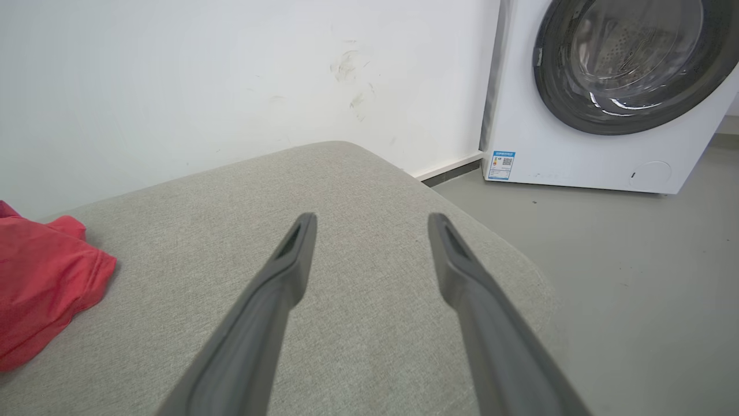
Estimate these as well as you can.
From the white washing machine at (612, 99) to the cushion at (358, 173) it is 776 mm.
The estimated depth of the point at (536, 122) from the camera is 832 mm.
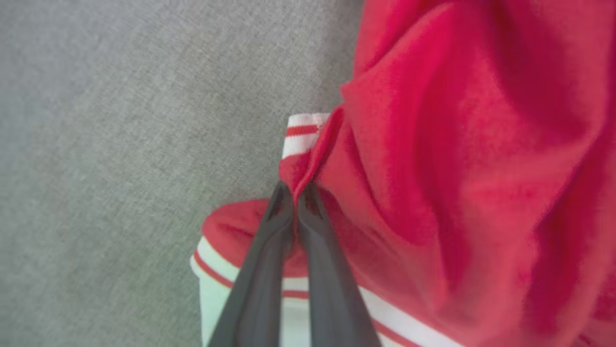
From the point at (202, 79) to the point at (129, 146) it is 46 mm.
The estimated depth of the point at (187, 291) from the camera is 107 mm.
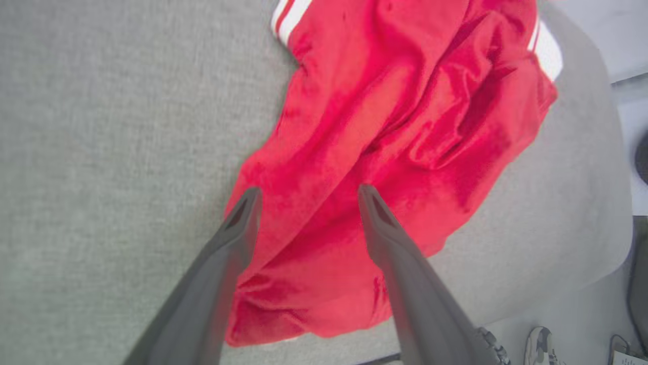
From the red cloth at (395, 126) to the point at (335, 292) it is 108 mm.
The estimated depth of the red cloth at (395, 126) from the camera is 160 mm.
